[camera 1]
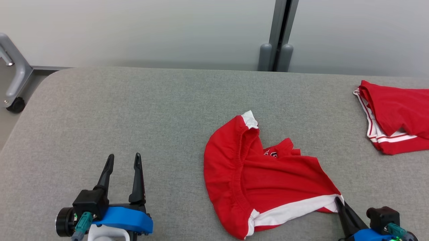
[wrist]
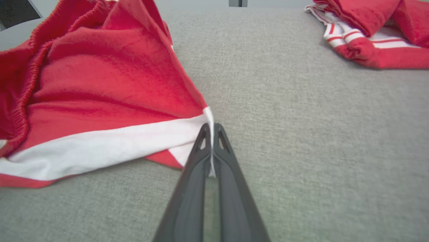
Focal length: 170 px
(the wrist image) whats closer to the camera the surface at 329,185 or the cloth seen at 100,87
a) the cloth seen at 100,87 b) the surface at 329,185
b) the surface at 329,185
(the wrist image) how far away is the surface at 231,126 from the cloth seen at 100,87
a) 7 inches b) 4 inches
b) 4 inches
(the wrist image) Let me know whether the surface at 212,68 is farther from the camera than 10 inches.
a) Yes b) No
b) No
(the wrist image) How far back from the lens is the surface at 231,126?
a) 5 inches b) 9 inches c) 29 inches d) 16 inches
a) 5 inches
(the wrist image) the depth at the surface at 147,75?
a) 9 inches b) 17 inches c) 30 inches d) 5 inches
d) 5 inches
